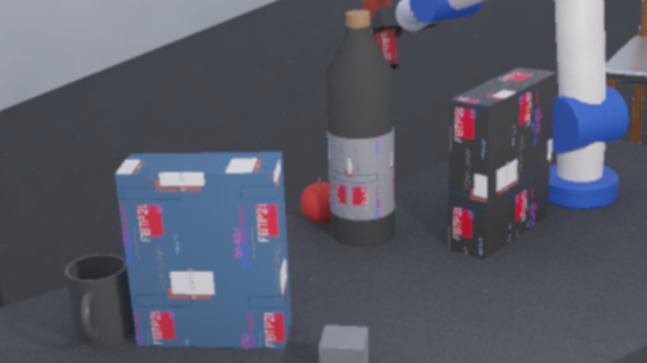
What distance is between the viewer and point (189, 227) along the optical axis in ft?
3.573

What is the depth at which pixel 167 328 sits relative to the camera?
113.9 centimetres

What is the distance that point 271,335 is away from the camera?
1130 mm

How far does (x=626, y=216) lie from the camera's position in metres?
1.444

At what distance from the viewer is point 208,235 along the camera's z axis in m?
1.090

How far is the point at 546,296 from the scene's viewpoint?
1.232 m

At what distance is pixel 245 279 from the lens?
1.106m
